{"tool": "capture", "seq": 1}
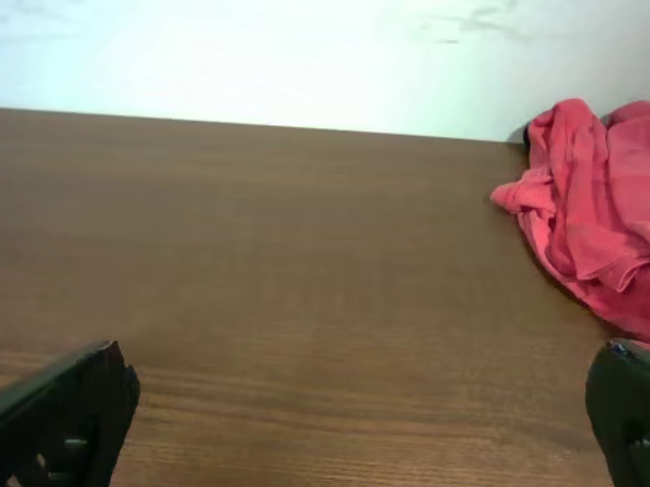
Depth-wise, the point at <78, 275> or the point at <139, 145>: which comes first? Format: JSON {"answer": "point at <78, 275>"}
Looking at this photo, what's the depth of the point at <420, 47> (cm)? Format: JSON {"answer_cm": 54.2}
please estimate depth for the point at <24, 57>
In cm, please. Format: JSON {"answer_cm": 60.0}
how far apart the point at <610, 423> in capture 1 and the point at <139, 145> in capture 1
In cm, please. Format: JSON {"answer_cm": 56.5}
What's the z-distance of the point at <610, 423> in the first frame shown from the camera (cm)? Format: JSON {"answer_cm": 8.8}
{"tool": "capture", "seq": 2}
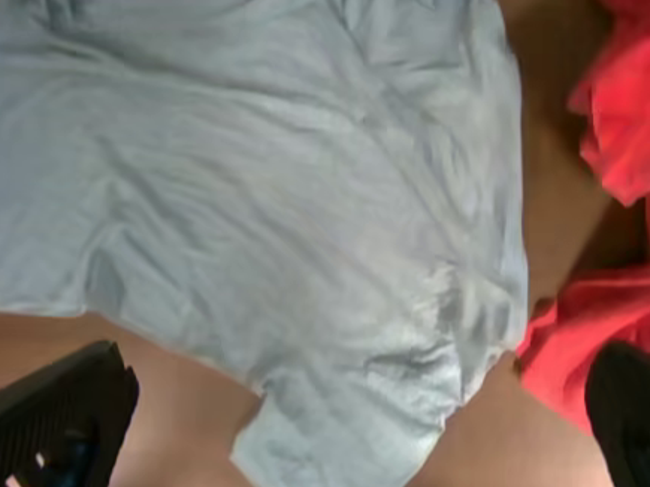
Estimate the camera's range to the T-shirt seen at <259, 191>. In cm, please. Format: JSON {"answer_cm": 51.0}
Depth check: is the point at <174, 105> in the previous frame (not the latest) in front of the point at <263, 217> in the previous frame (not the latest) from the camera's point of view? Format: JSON {"answer": false}
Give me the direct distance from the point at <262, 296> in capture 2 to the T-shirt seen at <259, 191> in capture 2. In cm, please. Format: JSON {"answer_cm": 10.8}
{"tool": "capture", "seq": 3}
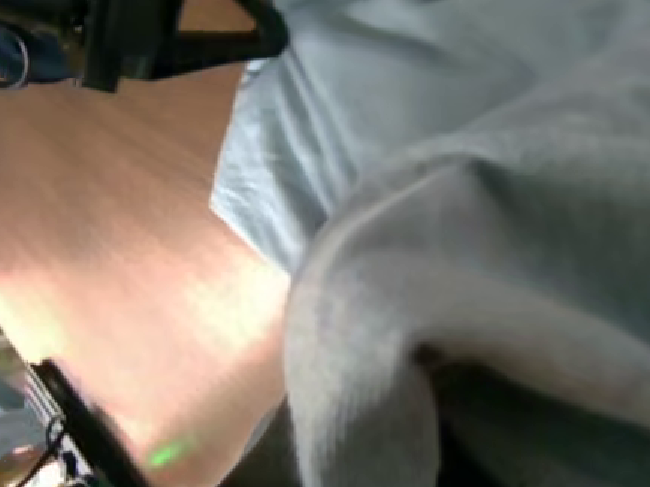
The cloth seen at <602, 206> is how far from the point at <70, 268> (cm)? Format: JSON {"answer_cm": 50.7}
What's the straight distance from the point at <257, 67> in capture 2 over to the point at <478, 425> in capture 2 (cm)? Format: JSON {"answer_cm": 42.0}
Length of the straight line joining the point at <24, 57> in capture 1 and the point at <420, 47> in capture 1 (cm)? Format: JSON {"answer_cm": 46.7}
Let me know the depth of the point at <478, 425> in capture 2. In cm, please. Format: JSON {"answer_cm": 44.4}
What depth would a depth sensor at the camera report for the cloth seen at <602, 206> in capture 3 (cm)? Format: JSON {"answer_cm": 16.4}
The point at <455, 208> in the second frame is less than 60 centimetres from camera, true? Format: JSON {"answer": true}
